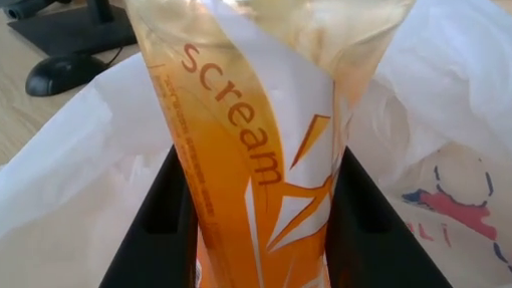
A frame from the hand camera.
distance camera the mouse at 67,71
It's roughly 355 mm from the lens.
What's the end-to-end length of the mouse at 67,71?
About 85 mm.
